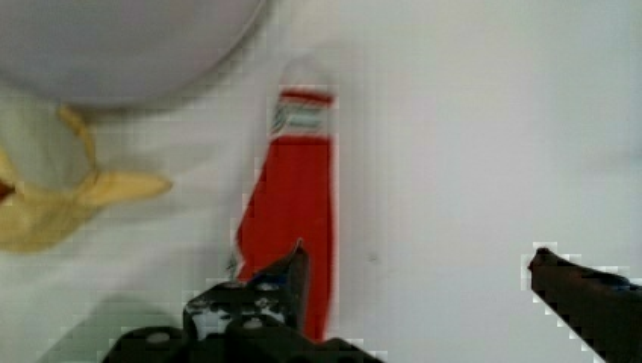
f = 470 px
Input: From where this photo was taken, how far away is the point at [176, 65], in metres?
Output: Depth: 0.283 metres.
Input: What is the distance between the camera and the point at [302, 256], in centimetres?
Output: The camera is 14.7 centimetres from the point at [302, 256].
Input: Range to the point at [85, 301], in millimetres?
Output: Roughly 282 millimetres.
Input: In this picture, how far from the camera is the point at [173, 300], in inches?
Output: 11.1 inches, roughly.
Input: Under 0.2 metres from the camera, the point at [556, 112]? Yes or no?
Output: No.
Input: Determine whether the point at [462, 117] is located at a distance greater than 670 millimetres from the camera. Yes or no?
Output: No.
